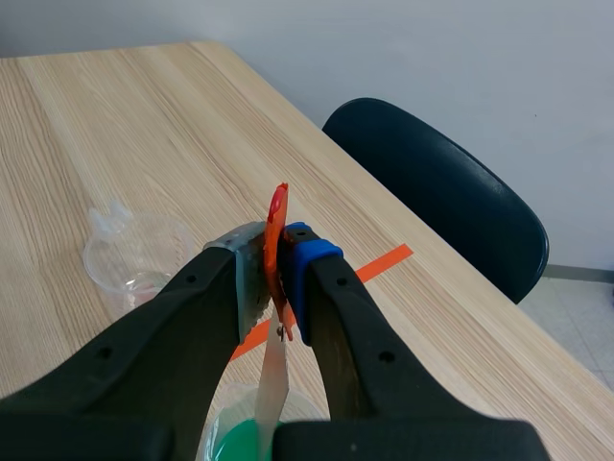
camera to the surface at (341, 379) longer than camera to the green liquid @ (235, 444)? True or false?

false

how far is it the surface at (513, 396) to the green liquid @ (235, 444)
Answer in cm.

30.9 centimeters

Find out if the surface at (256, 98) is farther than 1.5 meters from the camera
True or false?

false

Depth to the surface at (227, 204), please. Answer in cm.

51.7 centimeters

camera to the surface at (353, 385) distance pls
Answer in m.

0.065 meters

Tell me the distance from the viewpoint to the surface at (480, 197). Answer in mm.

565 millimeters

